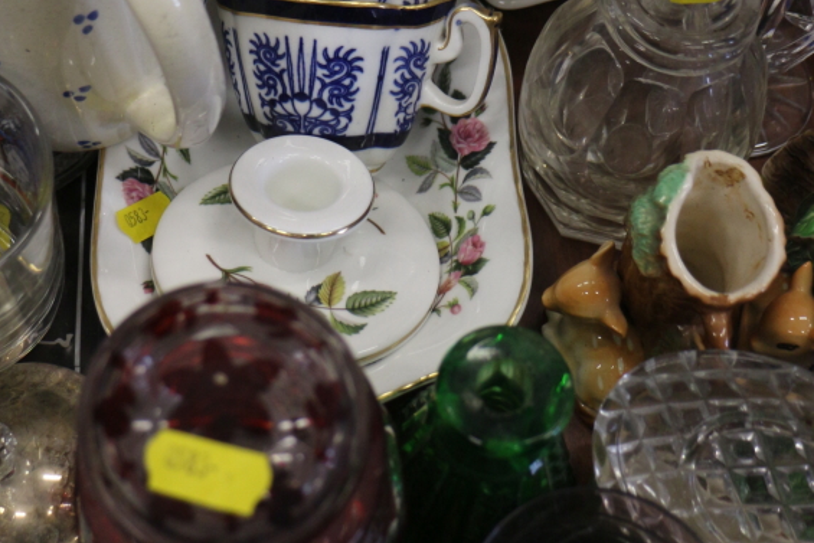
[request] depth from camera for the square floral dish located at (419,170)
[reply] 69.7 centimeters.
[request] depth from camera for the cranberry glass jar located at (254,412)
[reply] 45.4 centimeters.
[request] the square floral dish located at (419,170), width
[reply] 18.3 centimeters.
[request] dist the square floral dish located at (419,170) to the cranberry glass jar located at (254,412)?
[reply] 26.3 centimeters.
